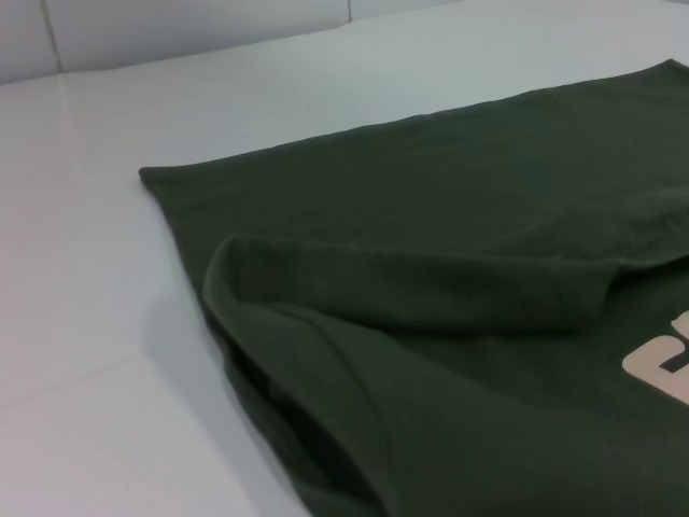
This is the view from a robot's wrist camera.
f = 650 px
<question>What's the depth to the shirt at (x=486, y=214), in millimeters?</question>
<answer>423 millimeters</answer>
<question>What's the depth to the spot at (x=99, y=185), in millimeters?</question>
<answer>508 millimeters</answer>
<question>What's the depth to the spot at (x=221, y=458), in millimeters?</question>
<answer>265 millimeters</answer>
<question>What's the depth to the spot at (x=517, y=122), in millimeters?</question>
<answer>560 millimeters</answer>
<question>What's the depth to the spot at (x=25, y=69), in millimeters?</question>
<answer>774 millimeters</answer>
<question>What's the depth to the spot at (x=46, y=462), in millimeters?</question>
<answer>270 millimeters</answer>
<question>Length of the straight line joining the spot at (x=99, y=185) and the shirt at (x=486, y=214), in millimeters?</question>
<answer>293 millimeters</answer>
<question>Give the depth of the spot at (x=178, y=335) relative to the camera. [millimeters]</question>
<answer>338 millimeters</answer>
